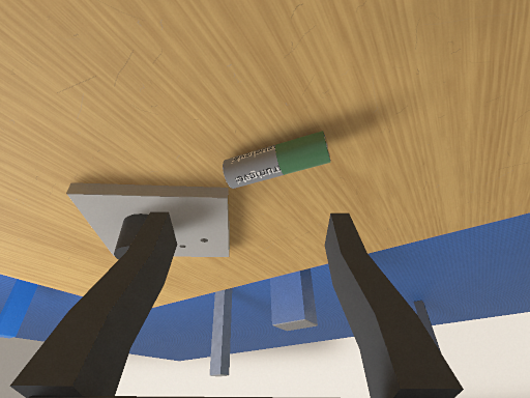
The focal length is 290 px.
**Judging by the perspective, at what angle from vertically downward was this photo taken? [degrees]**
Approximately 54°.

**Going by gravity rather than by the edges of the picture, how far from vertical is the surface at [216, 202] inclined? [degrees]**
Approximately 88°.

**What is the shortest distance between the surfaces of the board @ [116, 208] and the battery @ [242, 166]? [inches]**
Approximately 0.8 inches.

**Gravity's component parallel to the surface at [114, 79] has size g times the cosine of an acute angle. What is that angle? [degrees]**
Approximately 90°.

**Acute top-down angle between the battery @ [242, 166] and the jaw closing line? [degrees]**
Approximately 21°.

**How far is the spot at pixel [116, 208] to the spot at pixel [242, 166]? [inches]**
Approximately 4.6 inches.

